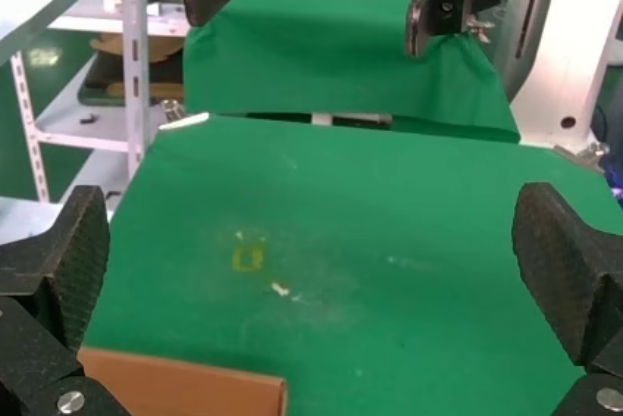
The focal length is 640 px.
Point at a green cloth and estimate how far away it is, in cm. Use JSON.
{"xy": [300, 50], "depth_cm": 134.8}
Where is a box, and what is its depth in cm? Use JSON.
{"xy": [209, 410], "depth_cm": 50.0}
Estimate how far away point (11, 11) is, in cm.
47.6
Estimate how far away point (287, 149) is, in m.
0.841
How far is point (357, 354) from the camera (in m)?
0.572
